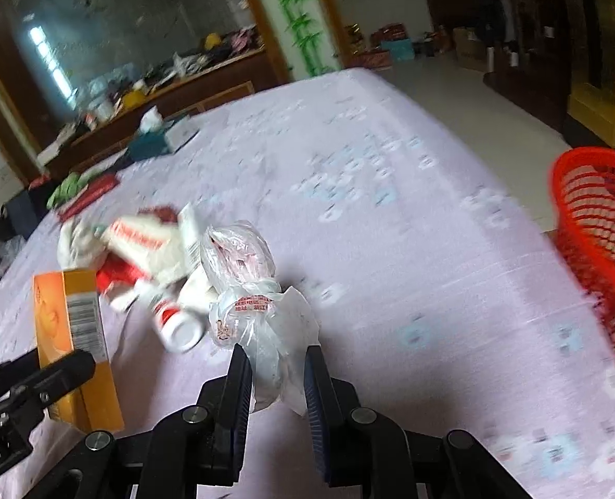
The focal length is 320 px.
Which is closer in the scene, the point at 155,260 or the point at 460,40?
the point at 155,260

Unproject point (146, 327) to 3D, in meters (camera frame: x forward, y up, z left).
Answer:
(0.246, -0.066, 0.138)

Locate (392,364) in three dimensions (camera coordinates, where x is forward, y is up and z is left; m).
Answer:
(0.168, -0.064, -0.049)

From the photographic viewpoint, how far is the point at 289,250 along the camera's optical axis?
26.7cm

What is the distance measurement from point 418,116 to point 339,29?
2.821ft

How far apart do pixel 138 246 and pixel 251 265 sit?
0.548ft

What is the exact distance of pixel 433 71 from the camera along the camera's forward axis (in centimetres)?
298.7

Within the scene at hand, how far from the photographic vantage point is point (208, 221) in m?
0.342

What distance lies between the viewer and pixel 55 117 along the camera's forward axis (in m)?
1.208

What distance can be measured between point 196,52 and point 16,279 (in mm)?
1041

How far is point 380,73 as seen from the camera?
3318mm

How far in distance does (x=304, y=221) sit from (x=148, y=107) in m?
1.106

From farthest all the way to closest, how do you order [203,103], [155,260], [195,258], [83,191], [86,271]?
[203,103], [83,191], [155,260], [195,258], [86,271]

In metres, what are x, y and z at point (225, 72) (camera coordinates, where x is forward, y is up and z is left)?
(1.021, 0.658, 0.283)

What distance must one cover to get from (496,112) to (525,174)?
91.2cm

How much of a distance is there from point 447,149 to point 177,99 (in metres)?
1.077

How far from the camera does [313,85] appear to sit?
0.663 metres

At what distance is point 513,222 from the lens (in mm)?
212

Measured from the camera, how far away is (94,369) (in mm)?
139

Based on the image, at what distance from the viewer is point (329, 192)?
1.035 ft

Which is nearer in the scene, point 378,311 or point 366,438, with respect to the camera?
point 366,438

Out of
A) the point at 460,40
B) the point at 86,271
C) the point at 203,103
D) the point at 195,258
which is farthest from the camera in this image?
the point at 460,40

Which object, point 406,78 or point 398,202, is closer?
point 398,202
